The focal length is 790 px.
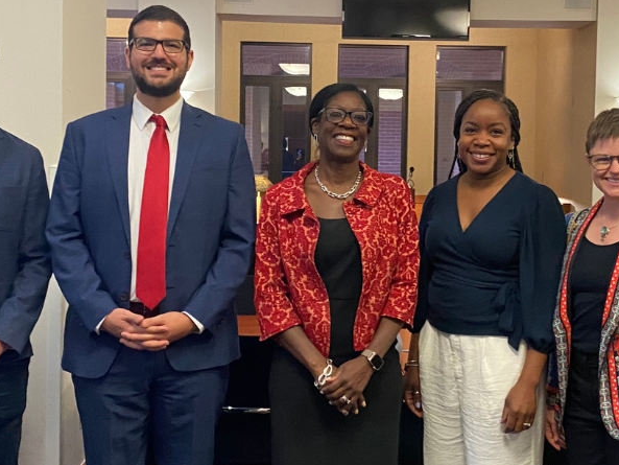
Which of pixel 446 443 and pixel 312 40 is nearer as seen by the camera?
pixel 446 443

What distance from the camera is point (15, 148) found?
96.9 inches

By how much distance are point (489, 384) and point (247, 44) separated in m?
10.5

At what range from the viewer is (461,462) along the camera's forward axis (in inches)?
91.0

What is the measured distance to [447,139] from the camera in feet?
39.6

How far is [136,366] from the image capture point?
224 centimetres

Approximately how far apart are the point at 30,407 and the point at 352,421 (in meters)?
1.46

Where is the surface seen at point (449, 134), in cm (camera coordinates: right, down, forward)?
(215, -151, 1201)

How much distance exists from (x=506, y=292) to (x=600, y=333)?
0.28 meters

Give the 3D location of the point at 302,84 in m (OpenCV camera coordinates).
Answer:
(-0.10, -2.25, 12.04)

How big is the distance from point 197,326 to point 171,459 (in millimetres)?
403

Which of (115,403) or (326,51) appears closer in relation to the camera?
(115,403)

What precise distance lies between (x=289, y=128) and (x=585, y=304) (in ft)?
33.9

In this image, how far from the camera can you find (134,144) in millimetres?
2294

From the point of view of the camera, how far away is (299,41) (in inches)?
468

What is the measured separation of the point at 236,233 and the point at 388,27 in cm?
690

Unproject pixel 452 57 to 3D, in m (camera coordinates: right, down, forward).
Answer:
(2.24, -2.74, 12.26)

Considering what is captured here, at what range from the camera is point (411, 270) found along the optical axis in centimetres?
230

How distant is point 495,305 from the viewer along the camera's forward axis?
2.20 meters

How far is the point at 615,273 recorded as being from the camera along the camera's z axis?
2.03 meters

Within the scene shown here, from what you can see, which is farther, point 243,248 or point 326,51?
point 326,51
